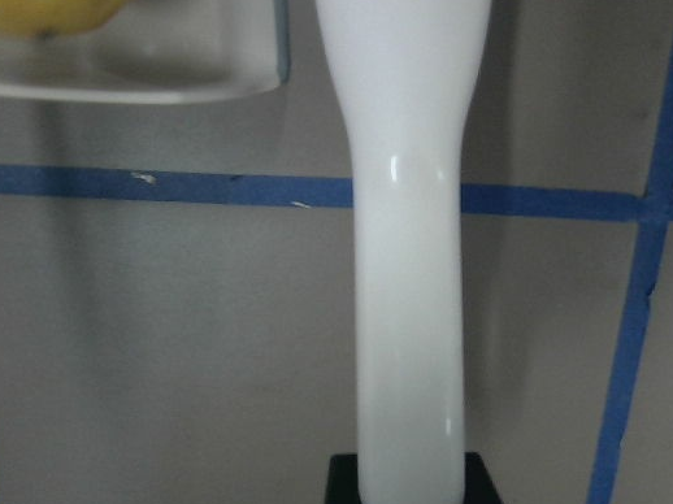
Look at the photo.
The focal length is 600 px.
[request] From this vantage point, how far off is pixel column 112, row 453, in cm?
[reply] 22.8 centimeters, roughly.
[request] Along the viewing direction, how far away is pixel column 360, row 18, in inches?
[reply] That's 4.9 inches.
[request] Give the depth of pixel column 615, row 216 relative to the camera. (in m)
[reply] It's 0.200 meters away.
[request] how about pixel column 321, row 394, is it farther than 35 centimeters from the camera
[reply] no
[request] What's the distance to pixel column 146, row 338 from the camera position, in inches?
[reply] The camera is 8.5 inches from pixel column 146, row 338.
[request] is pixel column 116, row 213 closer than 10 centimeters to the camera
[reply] no
